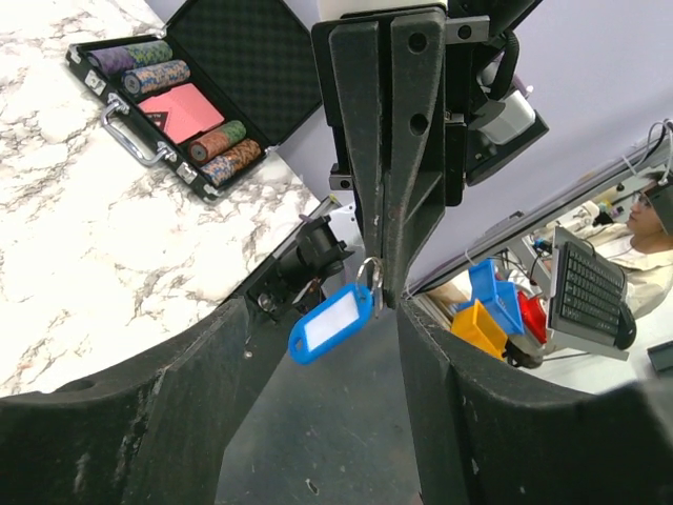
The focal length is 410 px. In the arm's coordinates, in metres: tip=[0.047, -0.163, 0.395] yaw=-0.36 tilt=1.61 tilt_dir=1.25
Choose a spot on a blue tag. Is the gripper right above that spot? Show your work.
Blue tag: at (344, 312)
Going straight down, the gripper lands at: (28, 499)
Error right in the picture ≈ 0.017 m
Error up in the picture ≈ 0.010 m
Picture right, in the arm's axes = (cos(yaw), sin(yaw)) = (cos(-0.36), sin(-0.36)) = (0.936, -0.352)
Picture up, in the arm's axes = (-sin(yaw), cos(yaw)) = (0.352, 0.936)
Move = error right × picture right + error up × picture up = 0.017 × (0.936, -0.352) + 0.010 × (0.352, 0.936) = (0.019, 0.003) m
Target = tip + move = (0.047, -0.163) + (0.019, 0.003) = (0.066, -0.160) m
Distance to move = √(0.019² + 0.003²) = 0.019 m
Lined up (within 0.02 m)? 0.019 < 0.02, so yes
